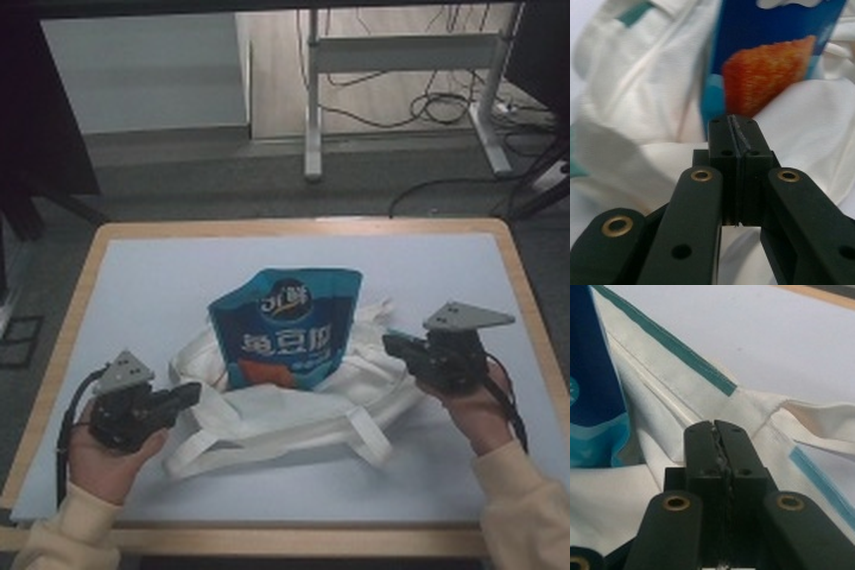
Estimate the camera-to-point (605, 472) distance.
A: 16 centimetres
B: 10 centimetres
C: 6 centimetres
A
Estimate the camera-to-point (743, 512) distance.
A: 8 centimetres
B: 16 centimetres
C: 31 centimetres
A
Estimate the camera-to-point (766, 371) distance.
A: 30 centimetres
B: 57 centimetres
A
